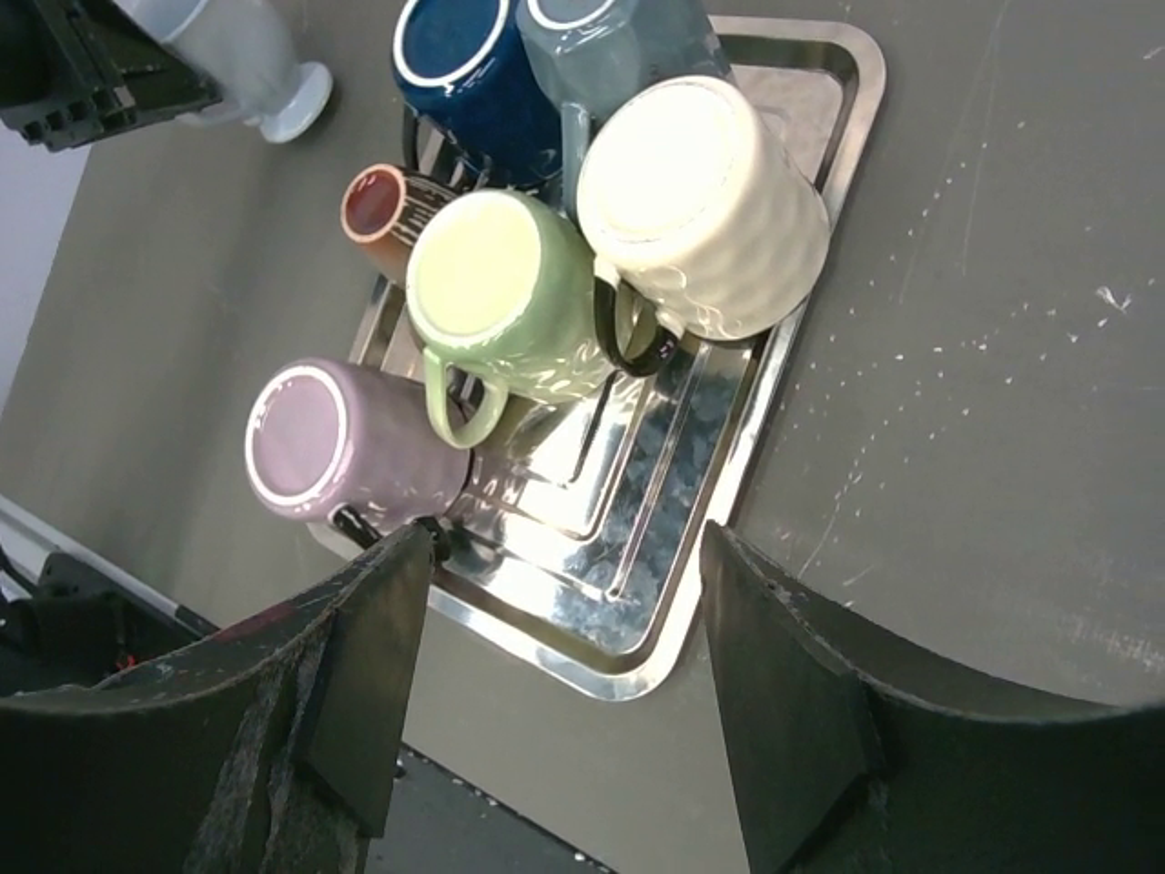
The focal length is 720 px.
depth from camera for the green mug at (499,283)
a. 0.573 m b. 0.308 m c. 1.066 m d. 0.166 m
b
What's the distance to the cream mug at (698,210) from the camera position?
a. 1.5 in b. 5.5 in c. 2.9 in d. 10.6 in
d
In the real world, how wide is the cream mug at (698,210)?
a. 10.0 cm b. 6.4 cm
a
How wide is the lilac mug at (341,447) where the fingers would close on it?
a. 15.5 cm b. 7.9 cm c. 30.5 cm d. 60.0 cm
b
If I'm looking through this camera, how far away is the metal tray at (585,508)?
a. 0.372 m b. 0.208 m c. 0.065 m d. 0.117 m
a
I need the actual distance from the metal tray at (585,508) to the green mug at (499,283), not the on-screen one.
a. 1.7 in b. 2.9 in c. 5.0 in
c
